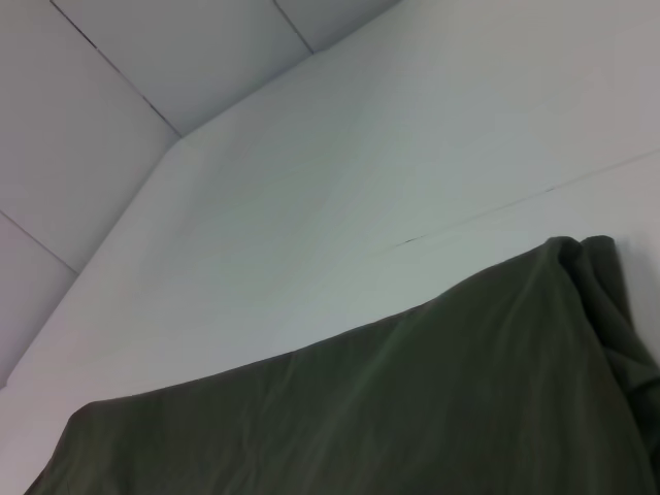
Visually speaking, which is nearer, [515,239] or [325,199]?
[515,239]

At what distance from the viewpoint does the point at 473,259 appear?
41.0cm

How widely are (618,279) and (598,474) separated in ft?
0.354

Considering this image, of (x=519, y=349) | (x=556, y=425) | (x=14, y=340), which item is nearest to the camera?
(x=556, y=425)

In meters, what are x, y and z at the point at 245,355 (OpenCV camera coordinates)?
(-0.073, 0.086, 0.513)

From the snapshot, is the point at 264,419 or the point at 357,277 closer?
the point at 264,419

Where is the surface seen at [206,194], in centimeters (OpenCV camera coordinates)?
(-18.7, -8.1, 90.6)

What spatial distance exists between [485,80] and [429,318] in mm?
289

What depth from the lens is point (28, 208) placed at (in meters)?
1.025

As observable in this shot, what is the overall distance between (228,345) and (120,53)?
83.4cm

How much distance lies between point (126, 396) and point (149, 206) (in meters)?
0.533

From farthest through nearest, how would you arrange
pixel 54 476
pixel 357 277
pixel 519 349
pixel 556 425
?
pixel 54 476, pixel 357 277, pixel 519 349, pixel 556 425

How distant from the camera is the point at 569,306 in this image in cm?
32.5

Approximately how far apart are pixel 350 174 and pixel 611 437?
0.410 meters

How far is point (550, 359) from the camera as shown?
0.309 m

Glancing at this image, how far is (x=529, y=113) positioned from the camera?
493 millimetres

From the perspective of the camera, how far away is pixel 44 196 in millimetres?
1052

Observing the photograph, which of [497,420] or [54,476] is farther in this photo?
[54,476]

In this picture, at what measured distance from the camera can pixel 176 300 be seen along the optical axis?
694 millimetres

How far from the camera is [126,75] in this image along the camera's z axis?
3.983 feet

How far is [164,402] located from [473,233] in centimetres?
30.2

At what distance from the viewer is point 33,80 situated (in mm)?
1072

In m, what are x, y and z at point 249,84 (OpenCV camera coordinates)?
(-0.157, -0.302, 1.140)
